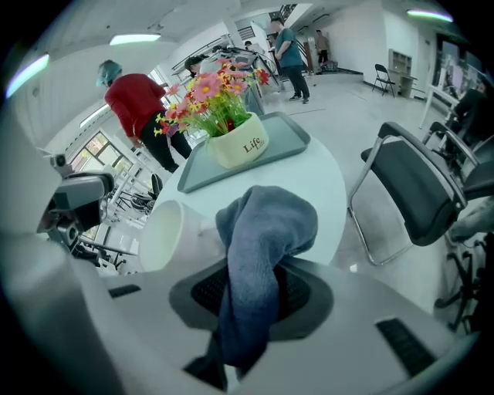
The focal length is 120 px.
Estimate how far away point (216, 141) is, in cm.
20.0
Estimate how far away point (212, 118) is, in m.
0.175
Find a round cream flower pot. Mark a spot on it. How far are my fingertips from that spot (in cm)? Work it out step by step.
Where the fingertips would meet: pixel (241, 251), depth ≈ 10.7 cm
Round cream flower pot: pixel (235, 148), depth ≈ 20.8 cm
Forward = object depth − fingertip depth = 20.8 − 10.7 = 10.1 cm
Right of the fingertips ≈ -1.8 cm
Down from the fingertips ≈ -14.3 cm
Distance = √(forward² + right² + down²) = √(10.1² + (-1.8)² + (-14.3)²) = 17.6 cm
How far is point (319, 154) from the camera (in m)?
0.194
